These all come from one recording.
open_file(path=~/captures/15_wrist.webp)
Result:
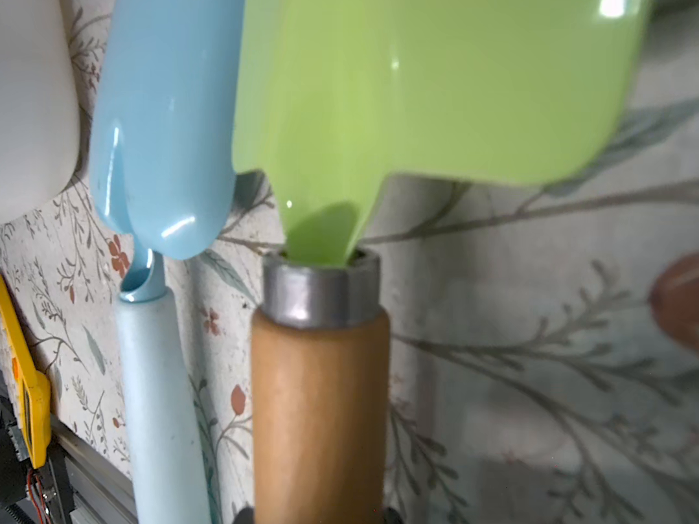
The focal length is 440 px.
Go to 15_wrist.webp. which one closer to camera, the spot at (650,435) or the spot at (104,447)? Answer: The nearer one is the spot at (650,435).
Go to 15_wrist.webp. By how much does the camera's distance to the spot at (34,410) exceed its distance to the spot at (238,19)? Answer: I'd say 182mm.
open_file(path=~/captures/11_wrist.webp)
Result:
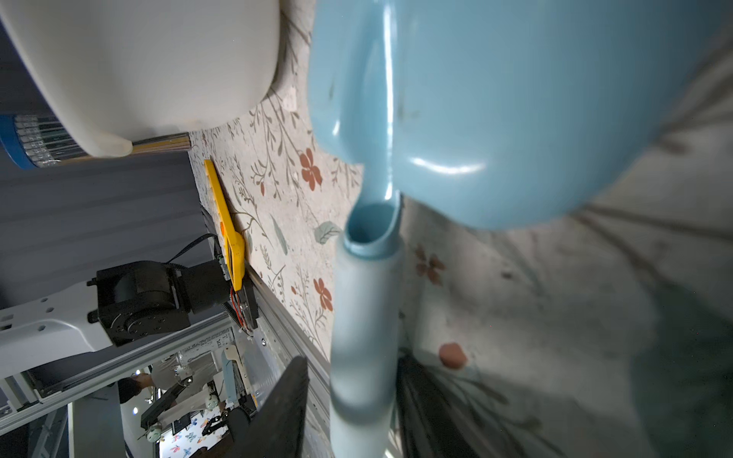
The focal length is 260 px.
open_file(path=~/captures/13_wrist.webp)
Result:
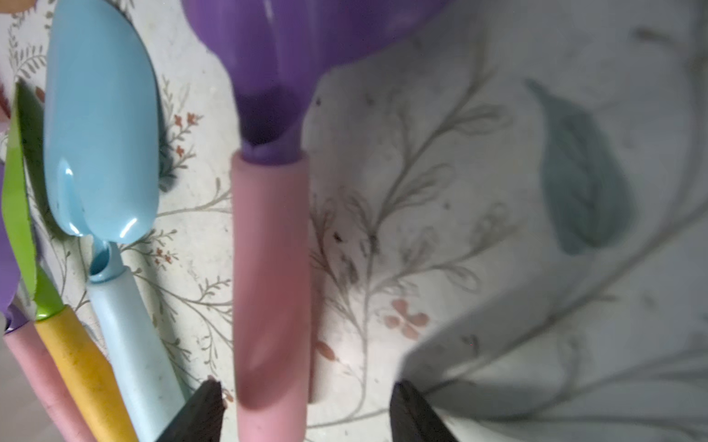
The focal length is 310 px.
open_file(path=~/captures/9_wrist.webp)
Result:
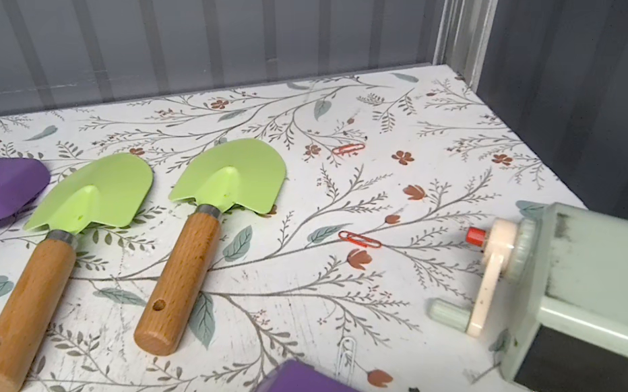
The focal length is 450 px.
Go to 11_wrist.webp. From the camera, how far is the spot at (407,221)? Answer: Maybe 76mm.
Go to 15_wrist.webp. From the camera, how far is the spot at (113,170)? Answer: Somewhere near 121mm.
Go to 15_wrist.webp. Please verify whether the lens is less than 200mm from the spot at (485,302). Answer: Yes.
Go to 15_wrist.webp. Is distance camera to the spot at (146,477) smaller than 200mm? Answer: Yes.
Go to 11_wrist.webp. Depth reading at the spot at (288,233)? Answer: Roughly 161mm.
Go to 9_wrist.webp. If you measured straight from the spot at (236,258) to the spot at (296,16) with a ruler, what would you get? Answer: 257mm
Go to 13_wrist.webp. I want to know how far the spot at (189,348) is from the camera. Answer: 143mm or so.
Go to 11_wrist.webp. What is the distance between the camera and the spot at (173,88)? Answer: 84mm from the camera.
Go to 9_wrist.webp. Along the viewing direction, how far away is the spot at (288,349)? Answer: About 232mm from the camera.
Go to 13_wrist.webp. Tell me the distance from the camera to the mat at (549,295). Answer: Maybe 78mm.
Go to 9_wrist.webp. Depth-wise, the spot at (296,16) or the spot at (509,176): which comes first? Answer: The closer one is the spot at (509,176).
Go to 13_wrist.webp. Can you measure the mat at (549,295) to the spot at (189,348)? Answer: Close to 149mm.
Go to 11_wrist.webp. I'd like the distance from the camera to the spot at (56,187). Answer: 460mm or so.
